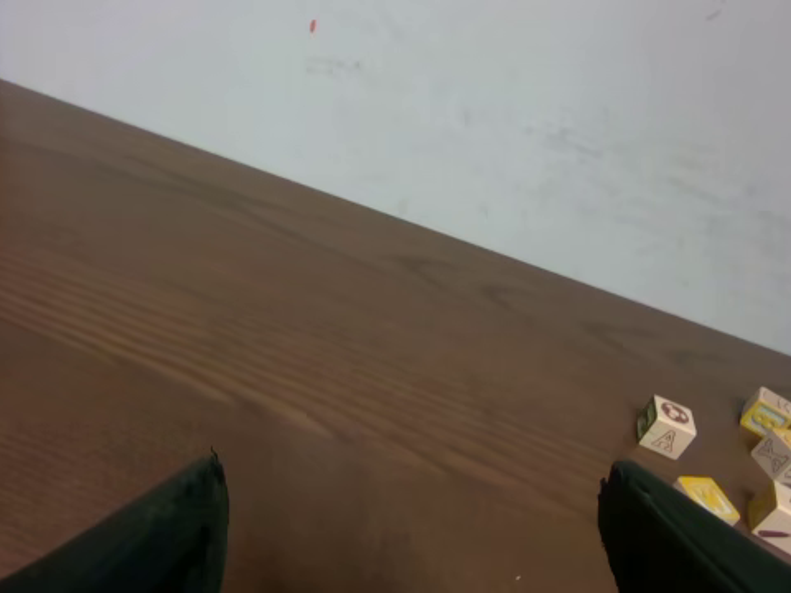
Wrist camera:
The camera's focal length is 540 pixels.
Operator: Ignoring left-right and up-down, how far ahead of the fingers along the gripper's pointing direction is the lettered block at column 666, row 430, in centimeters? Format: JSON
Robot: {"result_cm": 23.5}
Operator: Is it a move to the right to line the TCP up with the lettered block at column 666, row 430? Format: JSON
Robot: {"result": true}
